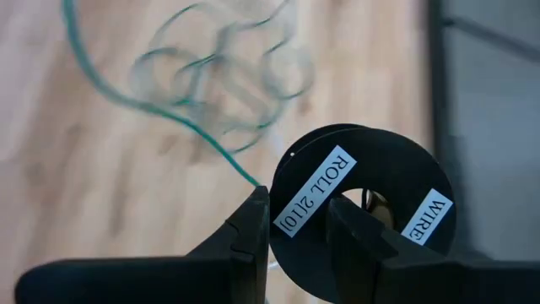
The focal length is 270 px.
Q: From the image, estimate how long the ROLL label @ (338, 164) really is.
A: Roughly 0.038 m
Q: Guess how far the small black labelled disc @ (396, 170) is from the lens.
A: Roughly 0.105 m
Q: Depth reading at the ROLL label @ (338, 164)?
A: Roughly 0.104 m
